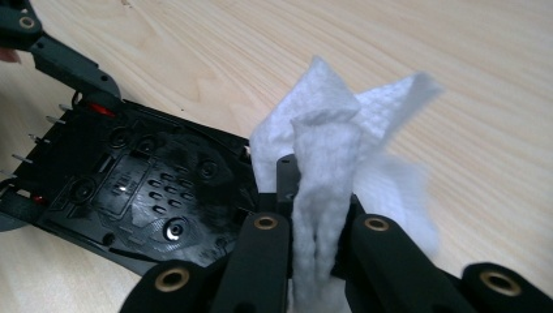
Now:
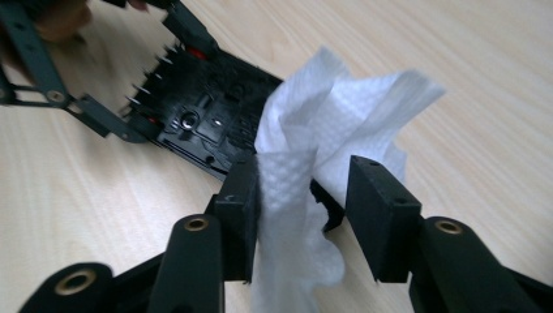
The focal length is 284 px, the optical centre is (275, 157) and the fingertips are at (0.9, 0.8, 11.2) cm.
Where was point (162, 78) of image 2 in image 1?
[50, 143]
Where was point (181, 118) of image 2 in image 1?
[73, 189]
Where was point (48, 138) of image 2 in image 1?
out of view
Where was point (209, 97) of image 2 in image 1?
[110, 158]
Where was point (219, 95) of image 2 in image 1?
[124, 154]
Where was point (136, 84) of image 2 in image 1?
[18, 154]
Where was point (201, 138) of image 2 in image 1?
[98, 212]
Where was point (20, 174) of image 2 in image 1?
out of view
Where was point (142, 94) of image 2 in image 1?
[24, 166]
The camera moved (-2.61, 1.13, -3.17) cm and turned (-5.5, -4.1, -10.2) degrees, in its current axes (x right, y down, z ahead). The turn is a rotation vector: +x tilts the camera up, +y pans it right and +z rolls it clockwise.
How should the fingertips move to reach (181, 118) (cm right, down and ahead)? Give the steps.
Same point in image 1: (73, 189)
Lens distortion: small
With the camera's turn undone = (73, 189) rotated by (5.5, 4.1, 10.2) degrees = (102, 128)
Shift in x = 102 - 181 = -79 px
Pixels from centre = 102 - 275 = -173 px
Depth = (focal length * move right - pixels from centre * move ahead) / shift = (284 * (-2.61) - (-173) * (-3.17)) / (-79) = (-741.24 - 548.41) / (-79) = -1289.65 / (-79) = 16.3 cm
Right of the camera = (x - centre x) * depth / focal length = (181 - 275) * 16.3 / 284 = -5.4 cm
Down from the camera = (y - centre y) * depth / focal length = (118 - 157) * 16.3 / 284 = -2.2 cm
From the fingertips = (right, down, depth) - fingertips = (-5.4, -2.2, 16.3) - (0.9, 0.8, 11.2) = (-6.3, -3.0, 5.1) cm
Would closing now pinch that exact spot? no
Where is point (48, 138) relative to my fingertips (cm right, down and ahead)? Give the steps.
Same point in image 1: out of view, so can't triangulate
Depth by eye ≈ 18.3 cm
Right of the camera ≈ -14.8 cm
Down from the camera ≈ -1.2 cm
From the fingertips = (right, down, depth) - fingertips = (-14.8, -1.2, 18.3) - (0.9, 0.8, 11.2) = (-15.7, -2.0, 7.1) cm
Would closing now pinch that exact spot? no
